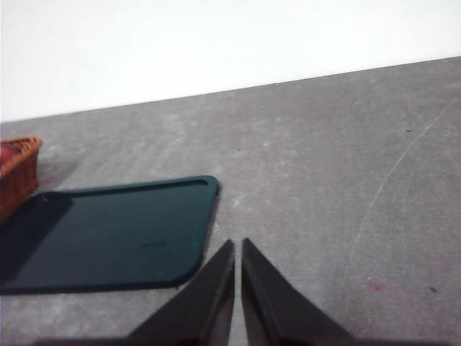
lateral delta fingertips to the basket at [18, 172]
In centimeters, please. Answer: Around 28.7 cm left.
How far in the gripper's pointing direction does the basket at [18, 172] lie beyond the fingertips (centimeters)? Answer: Around 29.6 cm forward.
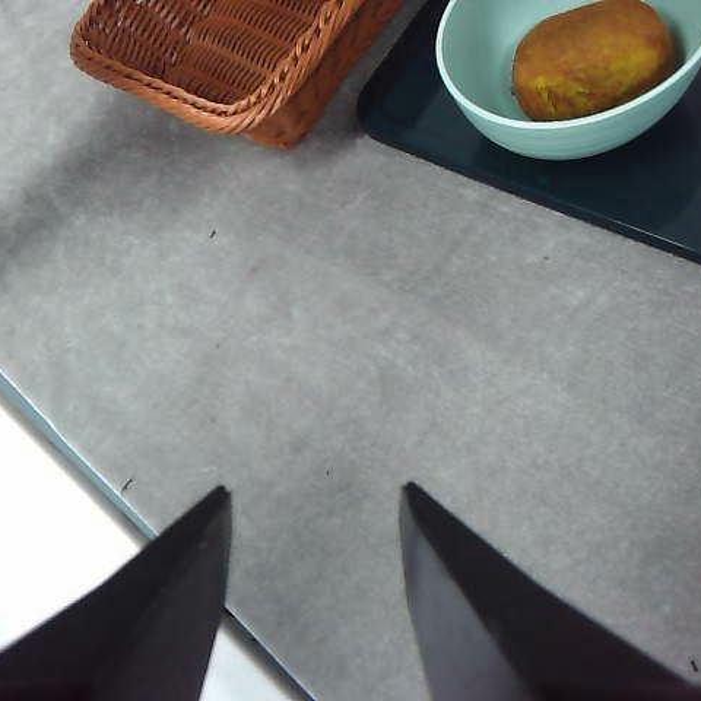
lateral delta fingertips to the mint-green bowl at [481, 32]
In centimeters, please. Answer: Around 8.4 cm right.
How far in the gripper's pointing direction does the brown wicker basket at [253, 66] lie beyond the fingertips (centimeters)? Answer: Around 36.6 cm forward.
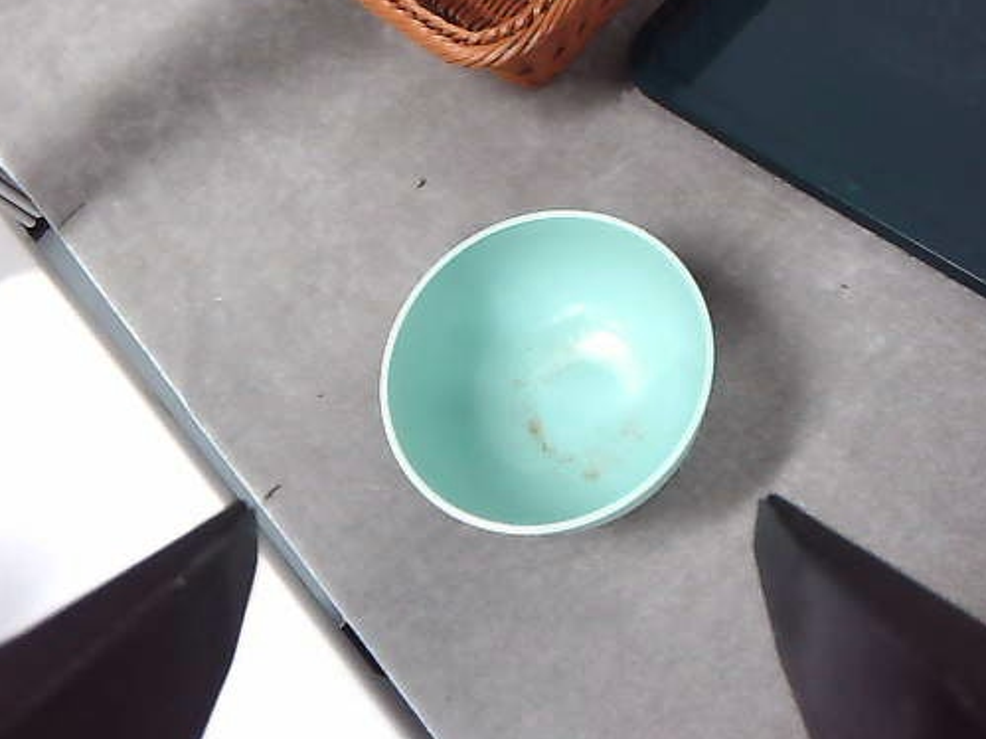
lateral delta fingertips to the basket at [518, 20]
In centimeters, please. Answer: Around 0.5 cm right.
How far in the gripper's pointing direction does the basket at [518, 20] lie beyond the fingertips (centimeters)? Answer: Around 27.9 cm forward.
